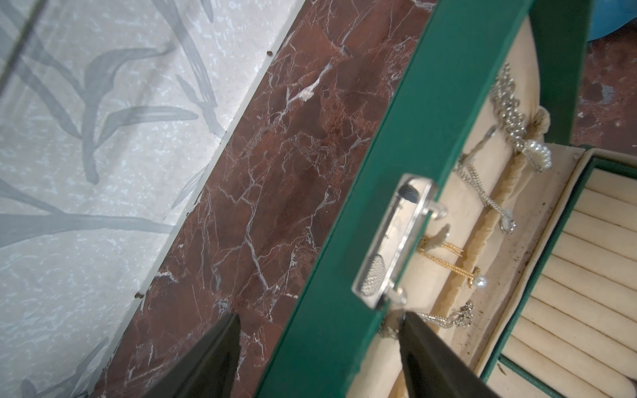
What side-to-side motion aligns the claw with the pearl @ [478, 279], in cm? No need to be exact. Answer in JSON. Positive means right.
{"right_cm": 12}
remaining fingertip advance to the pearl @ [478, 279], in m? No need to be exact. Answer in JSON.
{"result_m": 0.06}
